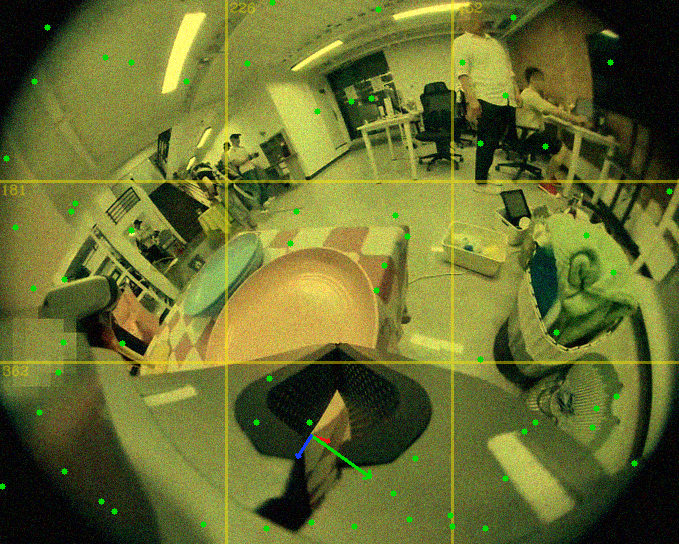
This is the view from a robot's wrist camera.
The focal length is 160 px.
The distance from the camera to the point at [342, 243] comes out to 28.4 cm.
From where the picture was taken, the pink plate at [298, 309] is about 22.6 cm away.
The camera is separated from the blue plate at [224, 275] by 36.6 cm.
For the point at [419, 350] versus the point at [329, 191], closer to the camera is the point at [419, 350].
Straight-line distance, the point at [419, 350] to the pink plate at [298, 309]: 71.8 cm.
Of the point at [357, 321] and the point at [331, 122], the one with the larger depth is the point at [331, 122].
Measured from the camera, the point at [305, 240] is 34.1 cm away.
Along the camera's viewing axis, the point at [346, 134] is 425.0 cm out.
